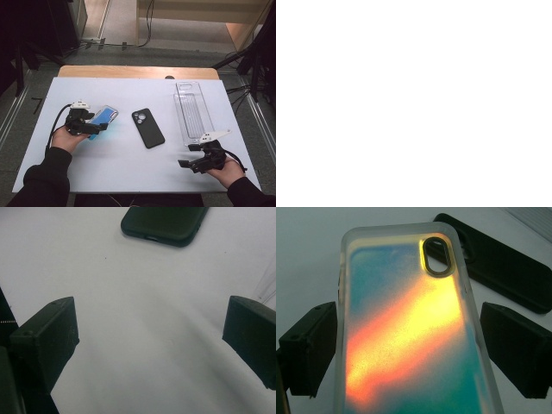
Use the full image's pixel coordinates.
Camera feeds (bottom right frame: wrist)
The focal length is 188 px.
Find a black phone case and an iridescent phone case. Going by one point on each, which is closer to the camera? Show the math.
Black phone case: at (508, 272), depth ~ 21.8 cm
Iridescent phone case: at (404, 336), depth ~ 8.1 cm
Comparison: 8.1 < 21.8
Closer: iridescent phone case
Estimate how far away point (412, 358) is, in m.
0.08
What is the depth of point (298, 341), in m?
0.06
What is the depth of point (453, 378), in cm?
7.5
